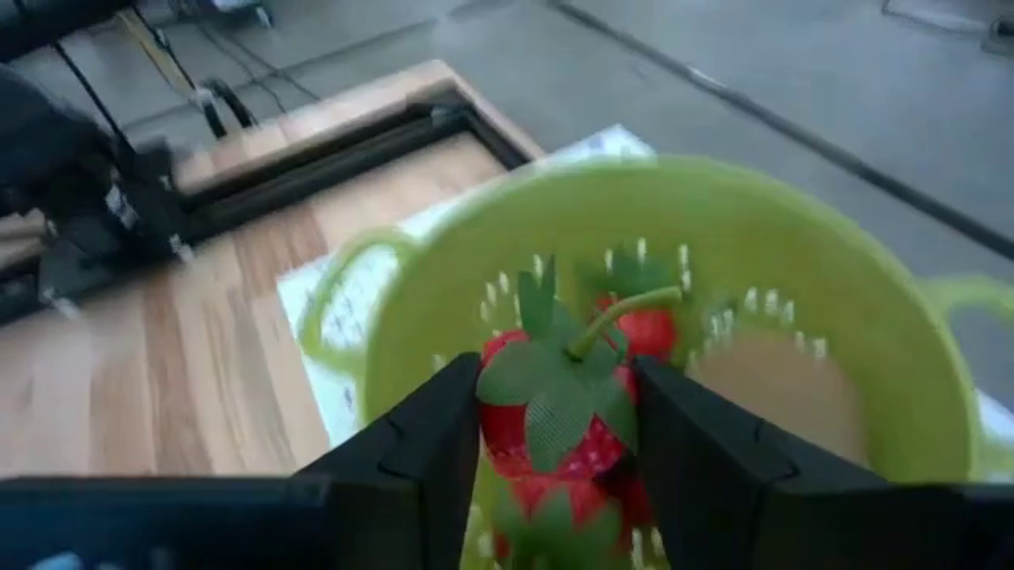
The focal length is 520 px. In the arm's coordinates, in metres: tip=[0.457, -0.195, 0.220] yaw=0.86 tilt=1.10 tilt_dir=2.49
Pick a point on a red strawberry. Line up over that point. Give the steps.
Red strawberry: pixel (553, 415)
Where the gripper would land: (559, 375)
Error right in the image: about -0.002 m
Error up in the image: about -0.013 m
Image right, in the arm's axes = (cos(yaw), sin(yaw)) = (cos(0.86), sin(0.86)) = (0.652, 0.758)
Image up, in the arm's axes = (-sin(yaw), cos(yaw)) = (-0.758, 0.652)
Move = error right * image right + error up * image up = -0.002 * (0.652, 0.758) + (-0.013) * (-0.758, 0.652) = (0.009, -0.010) m
New position = tip + move = (0.457, -0.195) + (0.009, -0.010) = (0.466, -0.205) m
Length of the move = sqrt(0.009^2 + (-0.010)^2) = 0.013 m
Lined up to begin with (within 0.02 m)? 0.013 < 0.02, so yes
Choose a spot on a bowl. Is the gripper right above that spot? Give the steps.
Bowl: pixel (792, 301)
Where the gripper would land: (559, 375)
Error right in the image: about 0.077 m
Error up in the image: about 0.049 m
Image right, in the arm's axes = (cos(yaw), sin(yaw)) = (cos(0.86), sin(0.86)) = (0.652, 0.758)
Image up, in the arm's axes = (-sin(yaw), cos(yaw)) = (-0.758, 0.652)
Move = error right * image right + error up * image up = 0.077 * (0.652, 0.758) + 0.049 * (-0.758, 0.652) = (0.013, 0.090) m
New position = tip + move = (0.457, -0.195) + (0.013, 0.090) = (0.470, -0.105) m
Length of the move = sqrt(0.013^2 + 0.090^2) = 0.091 m
Lined up (within 0.02 m)? 0.091 >= 0.02, so no
